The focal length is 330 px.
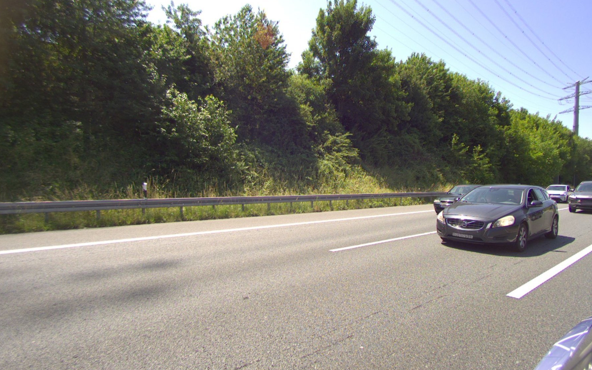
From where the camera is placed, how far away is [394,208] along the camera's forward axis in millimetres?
17846

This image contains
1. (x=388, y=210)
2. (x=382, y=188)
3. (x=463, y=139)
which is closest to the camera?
(x=388, y=210)

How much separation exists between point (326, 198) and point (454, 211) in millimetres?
9692

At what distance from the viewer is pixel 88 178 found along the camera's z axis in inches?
553

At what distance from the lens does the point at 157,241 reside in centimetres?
804

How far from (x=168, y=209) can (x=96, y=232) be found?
10.6ft

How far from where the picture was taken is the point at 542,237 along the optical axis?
874 centimetres

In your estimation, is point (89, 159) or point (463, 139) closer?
point (89, 159)

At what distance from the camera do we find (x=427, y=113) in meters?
39.0

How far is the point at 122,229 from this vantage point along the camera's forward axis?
976cm

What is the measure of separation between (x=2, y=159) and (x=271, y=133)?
14504mm

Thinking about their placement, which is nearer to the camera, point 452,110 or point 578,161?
point 452,110

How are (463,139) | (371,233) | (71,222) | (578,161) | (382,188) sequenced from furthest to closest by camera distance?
(578,161), (463,139), (382,188), (71,222), (371,233)

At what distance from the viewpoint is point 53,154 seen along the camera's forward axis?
14.3 metres

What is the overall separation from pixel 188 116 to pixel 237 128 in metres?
5.64

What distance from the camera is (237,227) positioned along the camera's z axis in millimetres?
10414

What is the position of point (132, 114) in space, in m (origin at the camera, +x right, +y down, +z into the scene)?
(-7.95, -3.30, 16.12)

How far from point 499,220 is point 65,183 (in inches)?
585

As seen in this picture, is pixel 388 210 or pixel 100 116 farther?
pixel 100 116

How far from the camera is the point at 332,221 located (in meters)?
12.1

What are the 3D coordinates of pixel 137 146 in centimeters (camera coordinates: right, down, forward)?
(-797, -186, 1664)

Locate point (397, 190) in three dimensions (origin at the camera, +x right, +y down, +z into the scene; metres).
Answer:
(7.60, 0.39, 24.63)

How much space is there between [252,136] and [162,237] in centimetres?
1632
